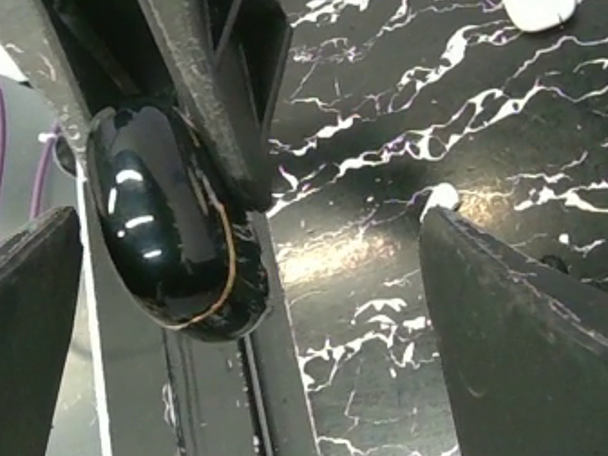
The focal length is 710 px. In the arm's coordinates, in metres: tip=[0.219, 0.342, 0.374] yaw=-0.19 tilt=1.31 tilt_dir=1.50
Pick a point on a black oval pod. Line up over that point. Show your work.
Black oval pod: pixel (165, 254)
Going straight down, the gripper lands at: (244, 217)
Offset right in the image ≈ -0.007 m
Offset up in the image ≈ -0.012 m
Image right, in the arm's axes = (cos(yaw), sin(yaw)) = (cos(-0.19), sin(-0.19)) = (0.982, -0.189)
Image up, in the arm's axes = (-sin(yaw), cos(yaw)) = (0.189, 0.982)
Move = offset right × image right + offset up × image up = -0.007 × (0.982, -0.189) + (-0.012) × (0.189, 0.982) = (-0.009, -0.010) m
New position = tip + move = (0.219, 0.342) + (-0.009, -0.010) = (0.210, 0.332) m
Distance to move = √((-0.009)² + (-0.010)²) = 0.013 m
Already lined up (within 0.02 m)? 0.013 < 0.02, so yes
